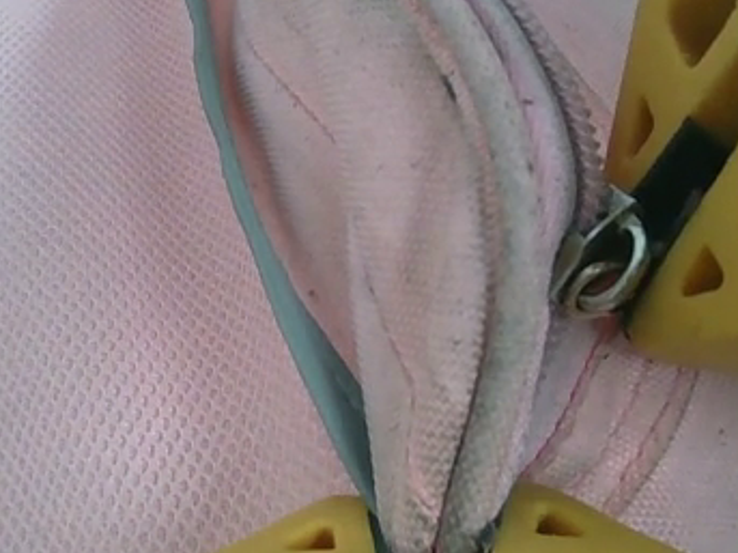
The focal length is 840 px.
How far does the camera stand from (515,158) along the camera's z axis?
0.254 feet

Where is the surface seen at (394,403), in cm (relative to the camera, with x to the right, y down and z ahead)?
(0.3, 1.2, 8.3)

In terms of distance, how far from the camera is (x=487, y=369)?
7.8 cm

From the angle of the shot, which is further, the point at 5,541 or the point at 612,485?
the point at 5,541

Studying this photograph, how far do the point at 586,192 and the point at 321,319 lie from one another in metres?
0.05

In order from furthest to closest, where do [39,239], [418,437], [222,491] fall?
[39,239] > [222,491] > [418,437]

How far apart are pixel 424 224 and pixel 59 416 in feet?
0.23

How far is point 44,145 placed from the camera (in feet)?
0.49

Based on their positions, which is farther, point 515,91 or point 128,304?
point 128,304

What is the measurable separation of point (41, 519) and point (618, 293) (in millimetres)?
84

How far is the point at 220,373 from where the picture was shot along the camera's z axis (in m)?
0.12

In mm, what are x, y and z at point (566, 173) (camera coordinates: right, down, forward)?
(19, -10, 80)

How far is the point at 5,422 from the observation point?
0.411 ft

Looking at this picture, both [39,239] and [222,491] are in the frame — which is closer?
[222,491]

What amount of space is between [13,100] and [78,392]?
63 millimetres

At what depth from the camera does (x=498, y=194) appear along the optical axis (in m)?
0.08

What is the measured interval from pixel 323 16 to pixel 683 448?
0.217 ft

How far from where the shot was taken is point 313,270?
0.12 m

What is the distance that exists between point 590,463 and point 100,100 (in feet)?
0.36

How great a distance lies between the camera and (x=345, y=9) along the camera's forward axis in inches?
3.63

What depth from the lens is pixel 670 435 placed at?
0.10 m

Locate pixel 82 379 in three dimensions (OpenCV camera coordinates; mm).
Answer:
(-42, 15, 126)

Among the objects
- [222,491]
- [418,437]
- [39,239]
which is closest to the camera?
[418,437]
